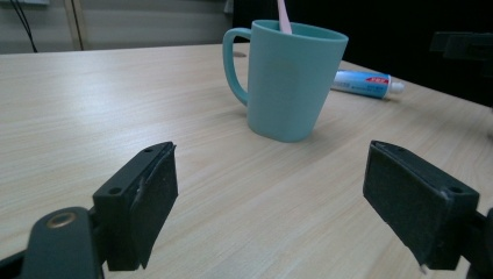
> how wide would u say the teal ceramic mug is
About 110 mm.
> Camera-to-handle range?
About 248 mm.
